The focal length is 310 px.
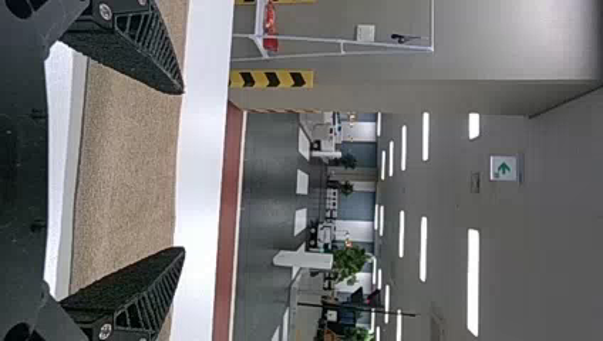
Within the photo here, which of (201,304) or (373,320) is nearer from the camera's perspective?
(201,304)

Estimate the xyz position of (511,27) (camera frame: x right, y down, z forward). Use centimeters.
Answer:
(137.7, -95.1, 205.2)

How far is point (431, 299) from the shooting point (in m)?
5.411

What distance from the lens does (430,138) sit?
606.3 centimetres

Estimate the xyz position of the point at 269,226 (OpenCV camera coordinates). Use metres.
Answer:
(-0.532, 0.837, 4.498)

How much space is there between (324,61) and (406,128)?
6575mm

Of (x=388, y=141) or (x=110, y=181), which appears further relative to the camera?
(x=388, y=141)

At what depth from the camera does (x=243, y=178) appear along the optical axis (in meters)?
3.386

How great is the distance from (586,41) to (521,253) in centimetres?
179.4

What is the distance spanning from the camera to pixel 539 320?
2483 millimetres

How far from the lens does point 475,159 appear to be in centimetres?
388.6

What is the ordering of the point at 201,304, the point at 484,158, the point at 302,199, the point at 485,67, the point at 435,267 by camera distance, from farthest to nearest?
the point at 302,199 > the point at 435,267 > the point at 484,158 > the point at 485,67 > the point at 201,304

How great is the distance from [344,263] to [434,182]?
13.520ft

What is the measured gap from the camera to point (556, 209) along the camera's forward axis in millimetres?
2358

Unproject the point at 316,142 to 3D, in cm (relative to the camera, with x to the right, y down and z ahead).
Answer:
(30.6, -78.3, 917.8)

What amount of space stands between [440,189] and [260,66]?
4.199m

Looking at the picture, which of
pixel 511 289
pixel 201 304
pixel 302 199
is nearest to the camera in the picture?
pixel 201 304

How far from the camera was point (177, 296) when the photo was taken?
19.15 inches

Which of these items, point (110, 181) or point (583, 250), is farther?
point (583, 250)

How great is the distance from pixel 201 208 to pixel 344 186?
11.052 meters

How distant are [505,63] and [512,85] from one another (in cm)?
18.0

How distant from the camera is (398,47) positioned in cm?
212.3

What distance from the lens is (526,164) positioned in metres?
2.779
